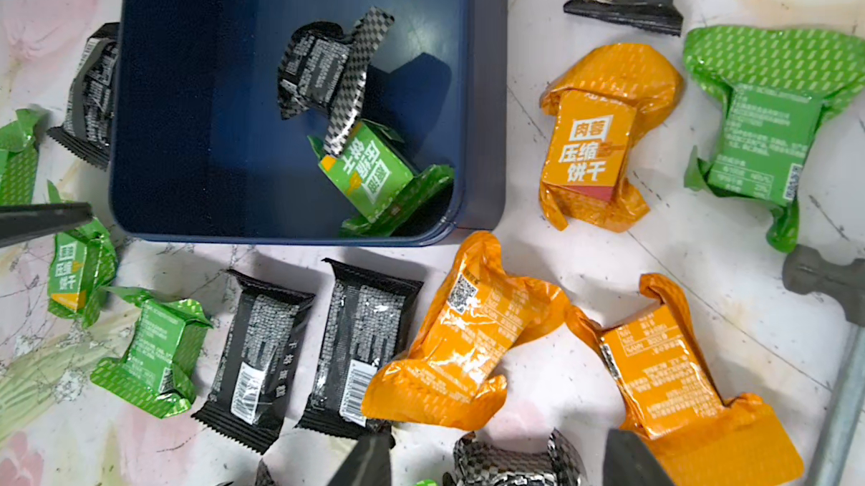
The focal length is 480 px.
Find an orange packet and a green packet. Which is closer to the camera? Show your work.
Orange packet: at (491, 310), depth: about 20.5 cm
Green packet: at (147, 378), depth: about 26.8 cm
Comparison: 20.5 < 26.8
Closer: orange packet
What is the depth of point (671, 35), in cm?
22.0
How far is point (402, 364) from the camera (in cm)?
21.2
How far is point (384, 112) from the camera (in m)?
0.258
